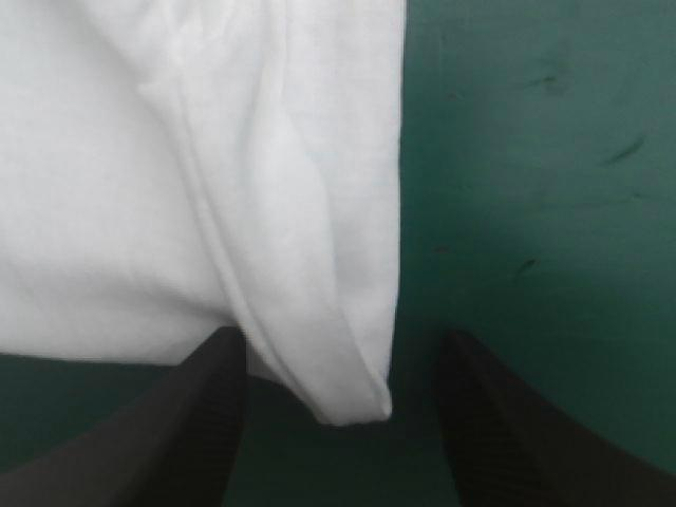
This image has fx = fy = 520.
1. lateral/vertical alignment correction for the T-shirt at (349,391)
0.001 meters to the right, then 0.002 meters down
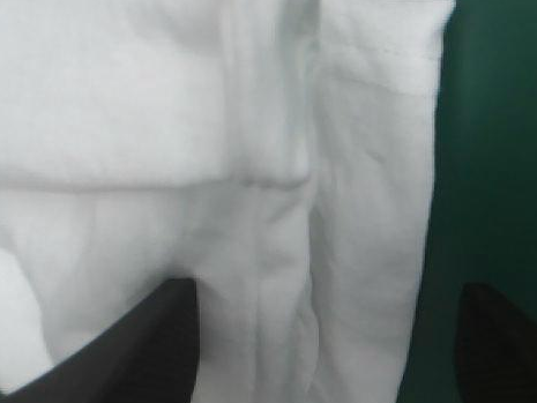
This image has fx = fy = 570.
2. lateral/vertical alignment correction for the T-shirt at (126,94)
0.036 meters to the left, then 0.050 meters up
